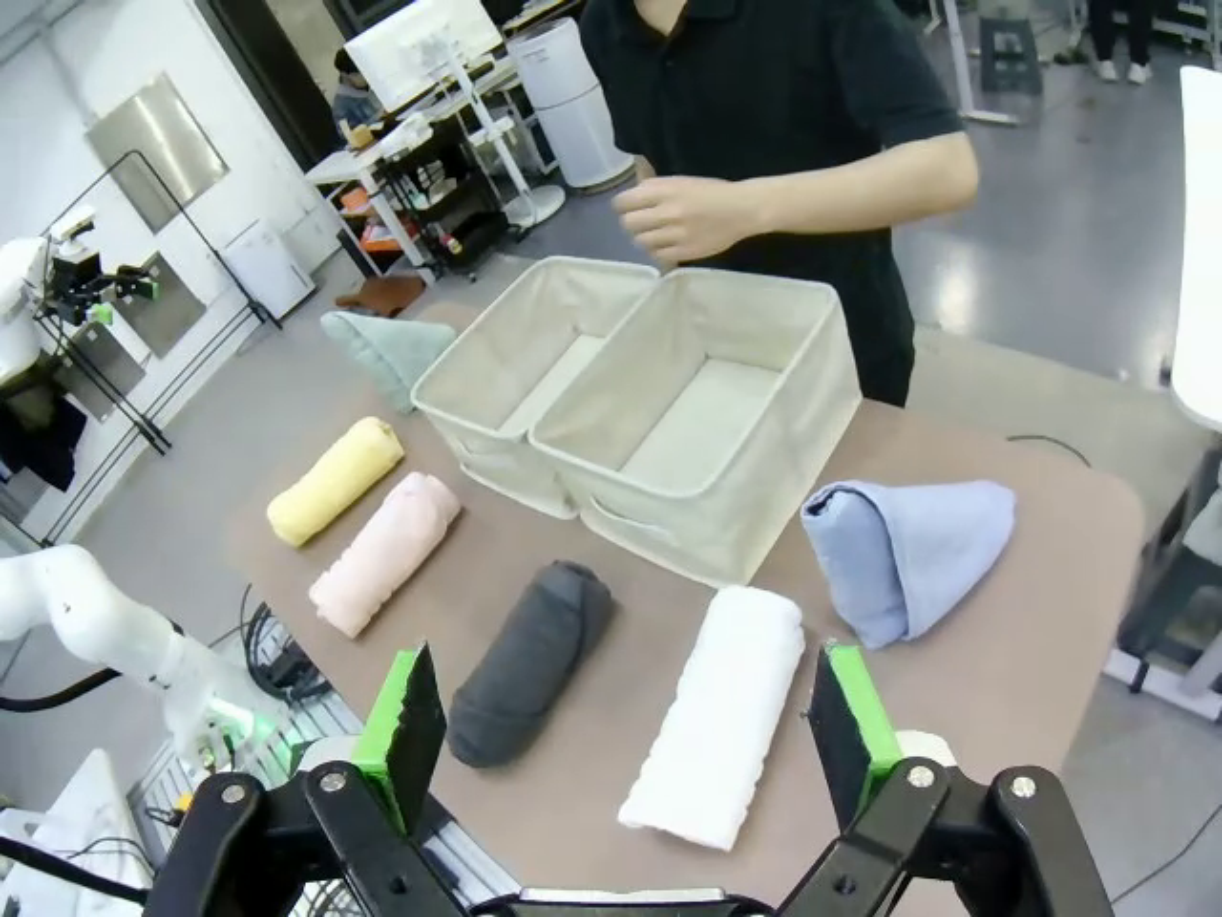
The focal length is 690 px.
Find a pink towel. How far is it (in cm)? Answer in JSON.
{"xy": [417, 511], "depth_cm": 79.4}
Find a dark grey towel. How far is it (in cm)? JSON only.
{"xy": [554, 629], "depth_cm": 61.4}
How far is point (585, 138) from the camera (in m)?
3.08
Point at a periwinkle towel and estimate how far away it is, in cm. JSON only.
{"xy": [902, 553], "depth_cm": 46.7}
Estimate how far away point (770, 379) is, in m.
0.79
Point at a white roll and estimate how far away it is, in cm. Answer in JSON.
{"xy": [694, 791], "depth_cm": 46.7}
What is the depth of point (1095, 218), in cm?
196.0
